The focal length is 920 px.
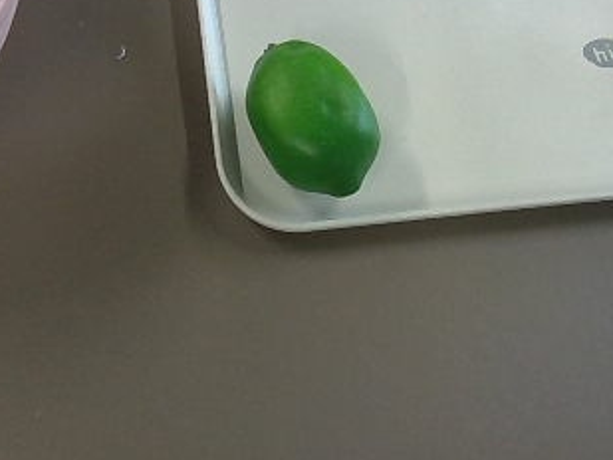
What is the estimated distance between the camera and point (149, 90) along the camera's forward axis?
417mm

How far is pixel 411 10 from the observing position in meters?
0.449

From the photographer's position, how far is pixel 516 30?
0.454m

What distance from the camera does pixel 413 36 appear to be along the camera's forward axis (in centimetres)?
44.4

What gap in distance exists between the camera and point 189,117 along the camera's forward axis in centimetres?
41.5

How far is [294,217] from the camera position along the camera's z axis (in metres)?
0.405

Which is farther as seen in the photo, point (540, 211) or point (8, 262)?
point (540, 211)

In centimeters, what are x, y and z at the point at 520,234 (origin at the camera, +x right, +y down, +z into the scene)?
(9.7, 0.2, 42.1)

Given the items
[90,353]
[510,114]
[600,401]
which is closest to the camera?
[90,353]

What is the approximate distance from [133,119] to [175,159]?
0.027 meters

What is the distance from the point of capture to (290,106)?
1.231 ft

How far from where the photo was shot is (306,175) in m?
0.384

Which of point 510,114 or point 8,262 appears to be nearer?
point 8,262

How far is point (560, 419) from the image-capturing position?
39.7cm

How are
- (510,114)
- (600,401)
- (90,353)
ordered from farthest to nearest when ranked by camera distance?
(510,114) → (600,401) → (90,353)

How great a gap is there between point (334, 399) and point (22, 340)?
12.9 cm

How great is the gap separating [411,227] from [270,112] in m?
0.086

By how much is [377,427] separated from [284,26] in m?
0.189

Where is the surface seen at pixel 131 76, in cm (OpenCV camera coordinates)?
(-8.0, -7.0, 41.8)

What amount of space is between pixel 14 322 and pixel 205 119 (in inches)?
4.73

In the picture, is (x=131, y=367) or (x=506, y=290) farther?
(x=506, y=290)

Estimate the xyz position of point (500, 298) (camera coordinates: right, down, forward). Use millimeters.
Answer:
(85, 30, 410)
